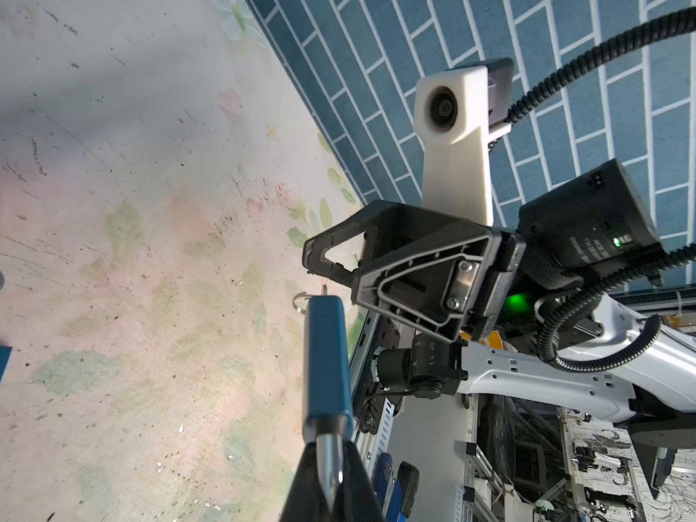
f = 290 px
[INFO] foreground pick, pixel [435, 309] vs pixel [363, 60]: pixel [435, 309]
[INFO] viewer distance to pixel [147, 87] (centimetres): 30.2
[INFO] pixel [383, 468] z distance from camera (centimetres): 45.3
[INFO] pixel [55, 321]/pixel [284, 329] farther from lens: pixel [284, 329]
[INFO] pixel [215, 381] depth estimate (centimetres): 28.7
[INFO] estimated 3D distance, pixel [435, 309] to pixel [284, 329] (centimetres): 25.9
